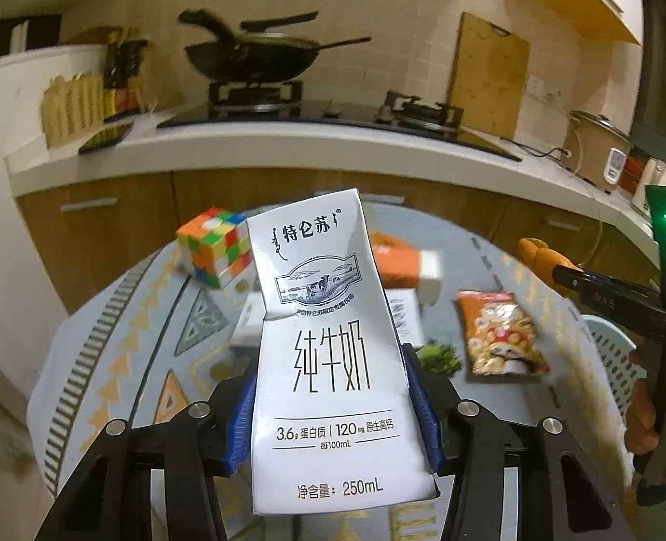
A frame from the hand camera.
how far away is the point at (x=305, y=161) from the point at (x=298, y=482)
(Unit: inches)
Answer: 15.8in or so.
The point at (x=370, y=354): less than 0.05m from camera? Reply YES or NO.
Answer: NO.
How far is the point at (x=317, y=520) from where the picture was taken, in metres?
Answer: 0.136m, roughly.
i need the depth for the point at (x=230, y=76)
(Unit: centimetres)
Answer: The depth is 49.5cm.
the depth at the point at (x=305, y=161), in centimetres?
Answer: That's 40.6cm.
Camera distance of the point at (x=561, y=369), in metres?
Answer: Depth: 0.229m.
